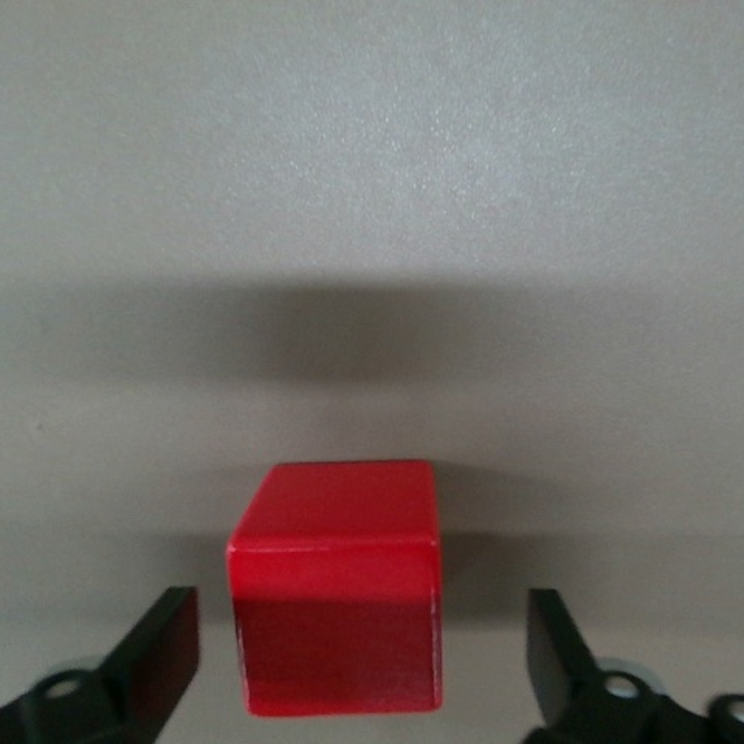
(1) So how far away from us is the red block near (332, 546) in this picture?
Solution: ~129 millimetres.
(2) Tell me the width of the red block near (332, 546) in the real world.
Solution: ~45 millimetres.
